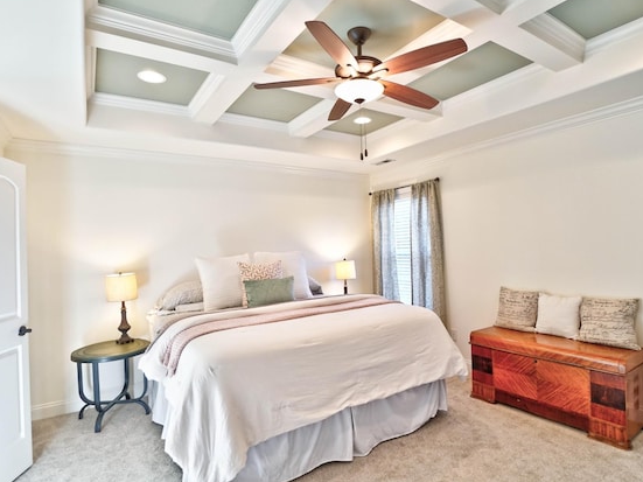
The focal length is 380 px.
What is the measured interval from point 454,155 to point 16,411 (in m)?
4.35

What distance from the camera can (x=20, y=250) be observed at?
8.45ft

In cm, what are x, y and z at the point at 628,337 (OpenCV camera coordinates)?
(226, 71, 274)

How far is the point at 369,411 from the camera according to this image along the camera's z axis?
103 inches

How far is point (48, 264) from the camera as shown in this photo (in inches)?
135

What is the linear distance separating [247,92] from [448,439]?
3.12m

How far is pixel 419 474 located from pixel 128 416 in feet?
7.99

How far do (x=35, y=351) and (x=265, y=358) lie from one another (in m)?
2.48

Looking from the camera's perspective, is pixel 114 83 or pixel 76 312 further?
pixel 76 312

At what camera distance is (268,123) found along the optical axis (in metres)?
3.89

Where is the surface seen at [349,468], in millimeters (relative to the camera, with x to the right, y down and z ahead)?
(177, 1417, 2370)

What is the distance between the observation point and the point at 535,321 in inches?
132

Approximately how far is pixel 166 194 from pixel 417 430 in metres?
3.20

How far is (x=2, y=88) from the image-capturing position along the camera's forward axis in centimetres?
238

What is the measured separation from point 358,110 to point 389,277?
2.29 metres

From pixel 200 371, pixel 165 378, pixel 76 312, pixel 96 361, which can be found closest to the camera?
pixel 200 371

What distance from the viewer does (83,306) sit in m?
3.55

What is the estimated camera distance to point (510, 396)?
3.13 meters

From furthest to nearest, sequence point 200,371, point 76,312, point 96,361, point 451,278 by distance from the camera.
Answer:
point 451,278 → point 76,312 → point 96,361 → point 200,371

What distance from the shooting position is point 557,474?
223 centimetres

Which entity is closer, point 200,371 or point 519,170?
point 200,371

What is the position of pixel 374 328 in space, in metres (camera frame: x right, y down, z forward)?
(0.37, 0.61, 2.64)
